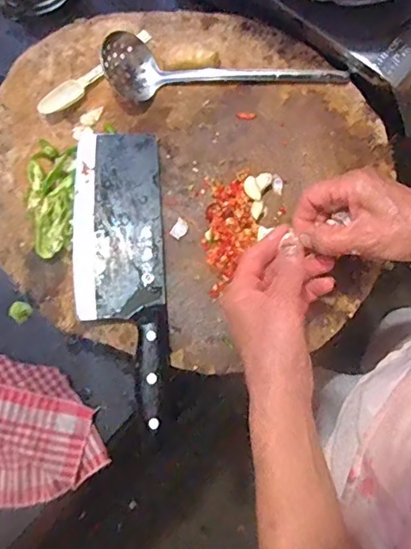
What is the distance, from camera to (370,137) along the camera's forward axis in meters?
0.504

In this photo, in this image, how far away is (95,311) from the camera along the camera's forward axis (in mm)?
486

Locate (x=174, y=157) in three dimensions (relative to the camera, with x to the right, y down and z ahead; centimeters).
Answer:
(-3.2, -11.9, 51.6)

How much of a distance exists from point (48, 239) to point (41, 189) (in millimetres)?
51

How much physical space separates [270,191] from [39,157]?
23.8 cm

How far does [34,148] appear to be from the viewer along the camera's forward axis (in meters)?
0.531

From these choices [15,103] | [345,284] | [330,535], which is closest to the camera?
[330,535]

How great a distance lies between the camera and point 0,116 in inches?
21.04

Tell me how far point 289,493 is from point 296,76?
389 millimetres

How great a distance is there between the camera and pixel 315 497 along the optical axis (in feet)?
1.140

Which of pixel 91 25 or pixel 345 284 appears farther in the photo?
pixel 91 25

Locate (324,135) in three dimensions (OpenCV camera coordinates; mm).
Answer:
(123, -144, 512)

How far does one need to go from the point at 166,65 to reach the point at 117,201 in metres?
0.153

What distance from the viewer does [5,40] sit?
2.026 ft

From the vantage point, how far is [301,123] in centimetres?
51.6

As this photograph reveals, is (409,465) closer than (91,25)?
Yes

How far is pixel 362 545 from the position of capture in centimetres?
37.7

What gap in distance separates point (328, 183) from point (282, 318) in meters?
0.112

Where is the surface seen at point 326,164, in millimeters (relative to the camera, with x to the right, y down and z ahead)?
(123, -111, 505)

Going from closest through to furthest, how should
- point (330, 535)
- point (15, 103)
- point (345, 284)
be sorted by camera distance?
point (330, 535), point (345, 284), point (15, 103)

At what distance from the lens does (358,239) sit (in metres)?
0.388

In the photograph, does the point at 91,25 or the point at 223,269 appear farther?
the point at 91,25

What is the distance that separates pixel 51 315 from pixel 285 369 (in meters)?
0.248
